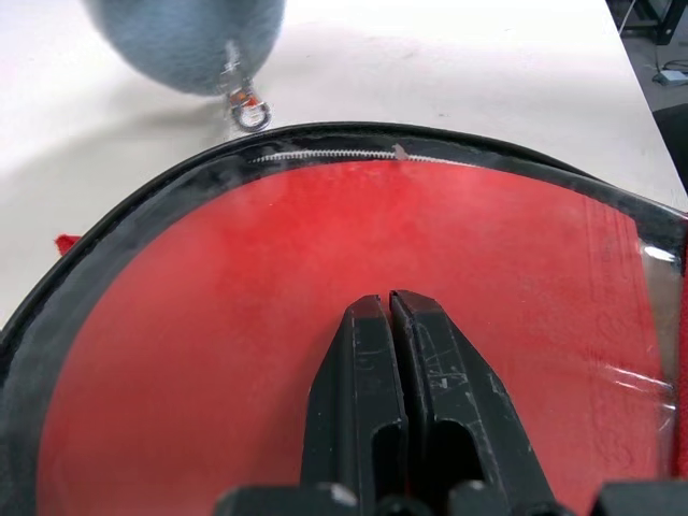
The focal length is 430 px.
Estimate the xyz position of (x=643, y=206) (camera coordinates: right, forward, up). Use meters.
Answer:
(0.093, 0.130, 0.017)

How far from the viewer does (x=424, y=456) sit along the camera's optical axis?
0.063 meters

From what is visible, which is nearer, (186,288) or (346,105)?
(186,288)

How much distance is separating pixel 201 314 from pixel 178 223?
3.4cm

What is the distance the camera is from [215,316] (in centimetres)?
10.9

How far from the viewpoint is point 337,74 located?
0.233m

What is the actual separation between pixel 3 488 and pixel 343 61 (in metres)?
0.236

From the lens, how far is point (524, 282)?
11.5cm

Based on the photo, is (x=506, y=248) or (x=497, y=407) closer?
(x=497, y=407)

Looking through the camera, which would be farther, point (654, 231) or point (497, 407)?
point (654, 231)

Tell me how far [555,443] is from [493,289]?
1.55 inches

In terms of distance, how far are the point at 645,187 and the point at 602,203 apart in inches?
2.13

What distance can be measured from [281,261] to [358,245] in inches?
0.88

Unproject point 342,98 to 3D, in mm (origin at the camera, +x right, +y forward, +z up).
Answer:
(-2, 215, 83)

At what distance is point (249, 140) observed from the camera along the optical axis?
14.8cm

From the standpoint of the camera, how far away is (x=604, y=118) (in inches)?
7.69

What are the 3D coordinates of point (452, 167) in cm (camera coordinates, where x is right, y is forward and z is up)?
(3.5, 13.9, 3.1)

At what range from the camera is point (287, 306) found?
0.363 feet

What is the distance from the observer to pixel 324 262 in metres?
0.119

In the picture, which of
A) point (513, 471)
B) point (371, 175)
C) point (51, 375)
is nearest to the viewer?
point (513, 471)

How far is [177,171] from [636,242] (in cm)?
14.4

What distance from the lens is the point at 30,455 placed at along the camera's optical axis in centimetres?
9.4

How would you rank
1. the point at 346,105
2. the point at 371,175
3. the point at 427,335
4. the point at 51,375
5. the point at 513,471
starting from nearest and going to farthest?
the point at 513,471, the point at 427,335, the point at 51,375, the point at 371,175, the point at 346,105
